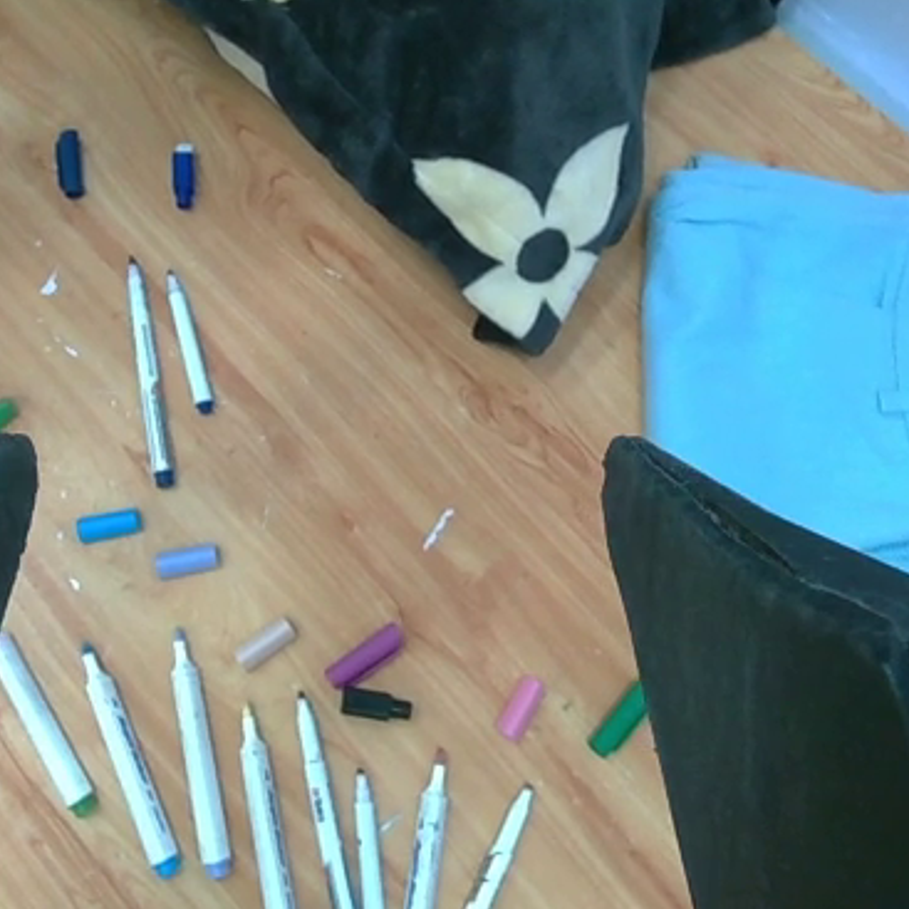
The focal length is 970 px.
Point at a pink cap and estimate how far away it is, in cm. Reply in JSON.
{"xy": [526, 697], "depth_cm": 47.3}
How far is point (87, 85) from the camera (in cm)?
59.4
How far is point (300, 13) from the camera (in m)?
0.491
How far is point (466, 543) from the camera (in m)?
0.505
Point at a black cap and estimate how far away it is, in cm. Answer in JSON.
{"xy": [360, 702], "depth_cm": 46.2}
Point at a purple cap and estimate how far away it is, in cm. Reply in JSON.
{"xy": [382, 642], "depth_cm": 47.5}
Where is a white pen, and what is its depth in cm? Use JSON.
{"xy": [152, 826], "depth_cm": 43.6}
